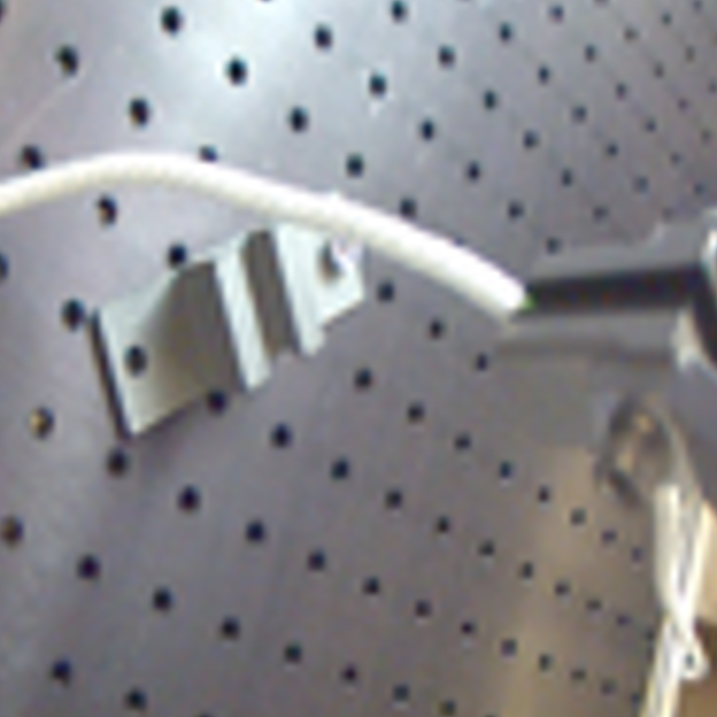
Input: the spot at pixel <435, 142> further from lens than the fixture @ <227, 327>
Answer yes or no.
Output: Yes.
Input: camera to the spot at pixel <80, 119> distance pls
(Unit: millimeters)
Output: 220 millimeters.
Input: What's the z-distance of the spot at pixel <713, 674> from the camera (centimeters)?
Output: 81.0 centimeters.
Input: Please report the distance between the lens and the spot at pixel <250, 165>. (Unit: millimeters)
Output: 253 millimeters.
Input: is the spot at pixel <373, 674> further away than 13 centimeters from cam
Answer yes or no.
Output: Yes.
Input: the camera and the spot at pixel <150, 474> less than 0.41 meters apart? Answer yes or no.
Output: Yes.
